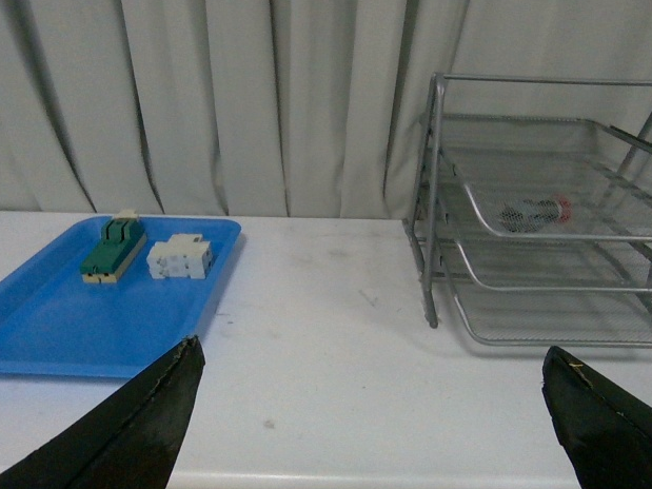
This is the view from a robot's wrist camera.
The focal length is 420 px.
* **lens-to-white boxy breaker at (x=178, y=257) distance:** 56.9 cm
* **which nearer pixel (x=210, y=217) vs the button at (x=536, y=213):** The button at (x=536, y=213)
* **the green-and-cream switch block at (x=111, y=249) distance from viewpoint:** 59.1 cm
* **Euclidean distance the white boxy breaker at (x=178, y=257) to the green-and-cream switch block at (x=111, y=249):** 10.6 cm
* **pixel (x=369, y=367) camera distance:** 44.6 cm
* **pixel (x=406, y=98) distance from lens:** 62.8 cm
